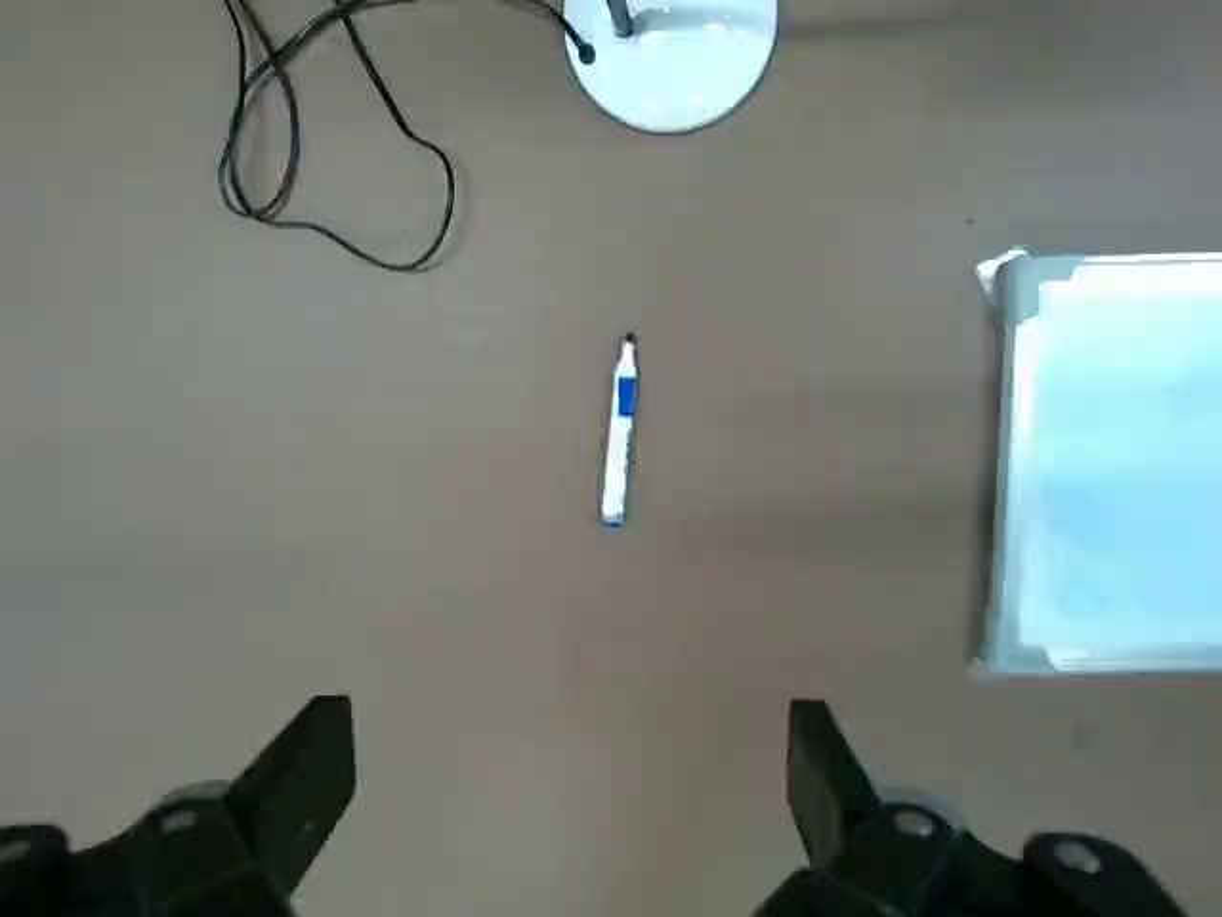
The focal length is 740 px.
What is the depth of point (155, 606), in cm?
56.4
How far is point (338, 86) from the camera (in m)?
0.500
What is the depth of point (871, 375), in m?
0.518
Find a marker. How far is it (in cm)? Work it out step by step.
Position in the image: (625, 367)
Edges: (612, 526), (628, 334)
Span in pixels = √((628 - 612)² + (526 - 334)²) = 193 px
Physical span ≈ 13.7 cm
Distance = focal length · physical span / span in pixels = 740 · 13.7 / 193 = 52.5 cm
